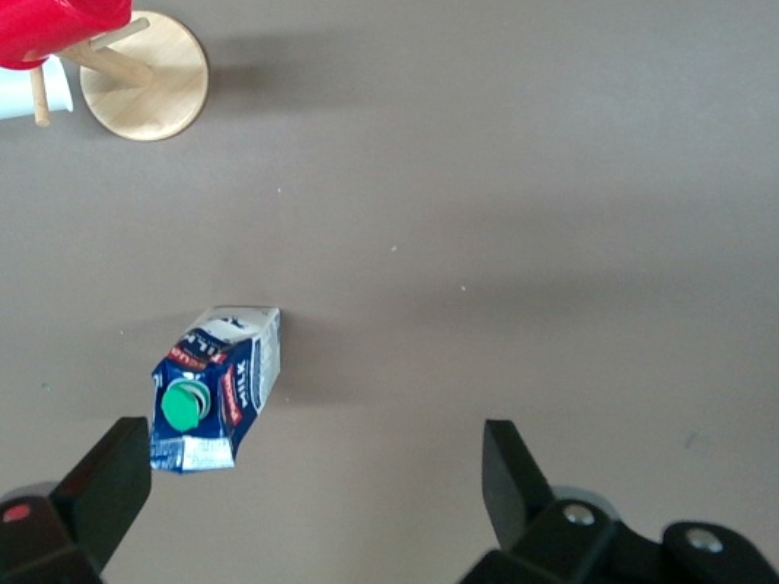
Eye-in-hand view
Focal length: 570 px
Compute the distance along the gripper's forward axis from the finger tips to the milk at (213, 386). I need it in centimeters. approx. 24.5 centimeters
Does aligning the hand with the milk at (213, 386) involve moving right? no
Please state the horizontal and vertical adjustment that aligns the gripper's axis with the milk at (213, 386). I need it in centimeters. left 9.1 centimeters, down 6.7 centimeters
